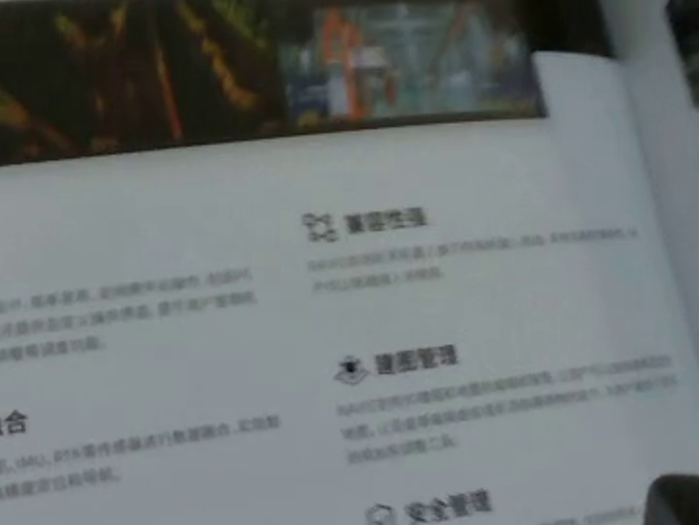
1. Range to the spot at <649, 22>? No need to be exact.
Relative to the camera, the spot at <649, 22> sits at a depth of 0.29 metres.
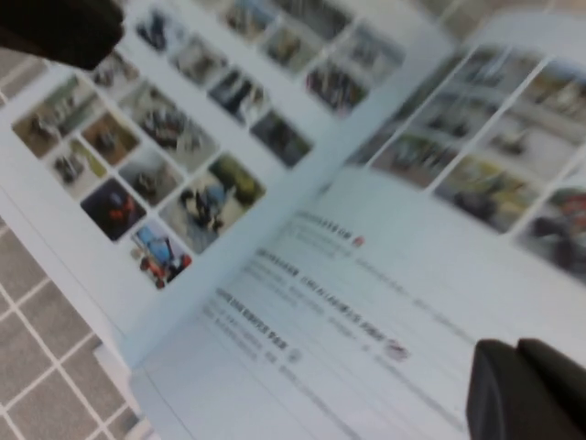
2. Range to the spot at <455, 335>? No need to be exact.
Relative to the camera, the spot at <455, 335> sits at a depth of 0.25 metres.
